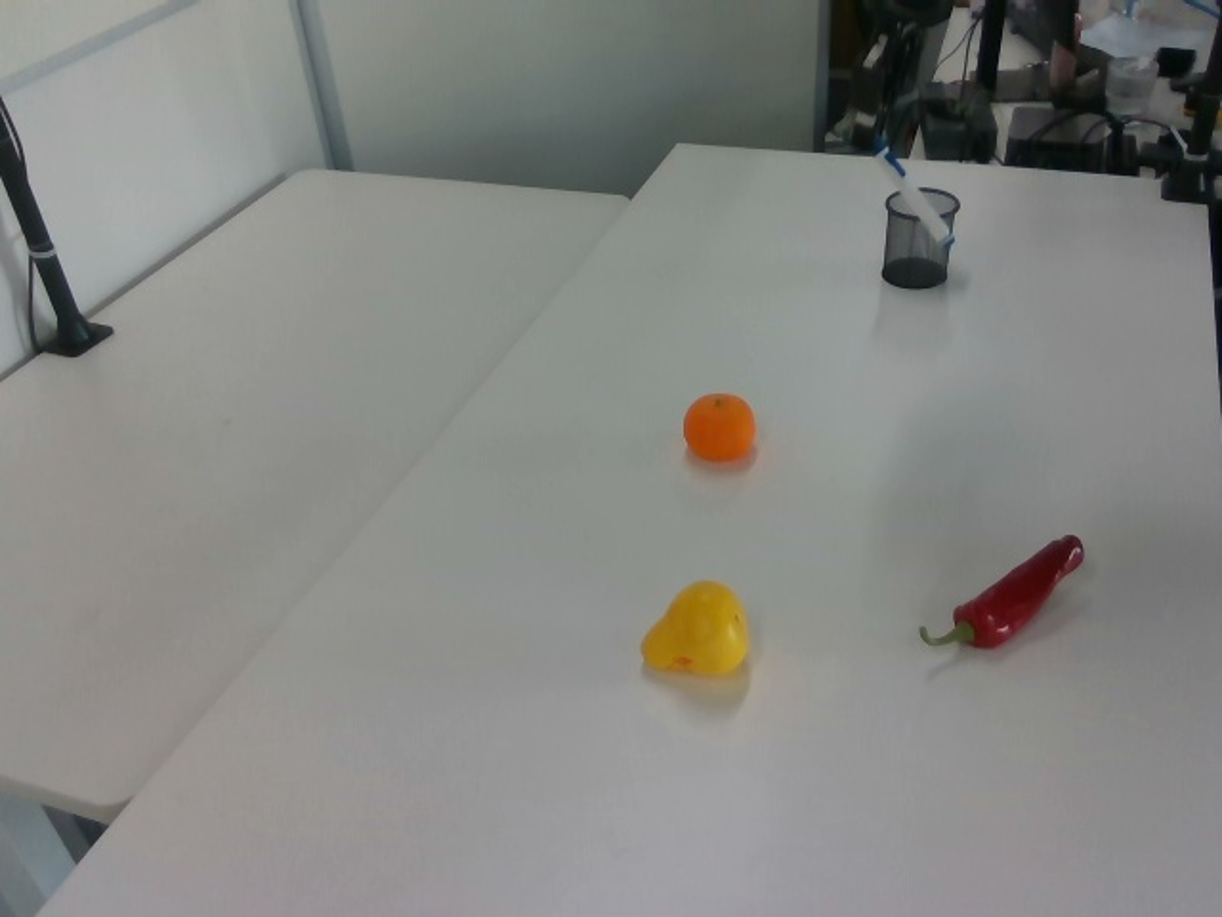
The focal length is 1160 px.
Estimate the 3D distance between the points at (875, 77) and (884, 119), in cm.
9.5
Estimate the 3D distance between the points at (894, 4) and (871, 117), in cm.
10.9
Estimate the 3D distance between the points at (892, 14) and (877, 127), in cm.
11.2
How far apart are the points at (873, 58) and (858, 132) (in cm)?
8.8
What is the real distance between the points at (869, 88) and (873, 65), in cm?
2.3
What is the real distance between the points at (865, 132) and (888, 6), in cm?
12.2
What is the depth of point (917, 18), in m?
1.01
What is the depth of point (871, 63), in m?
1.03
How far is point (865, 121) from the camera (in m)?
1.10
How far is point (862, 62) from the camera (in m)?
1.03
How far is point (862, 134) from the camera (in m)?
1.11
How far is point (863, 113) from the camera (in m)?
1.09
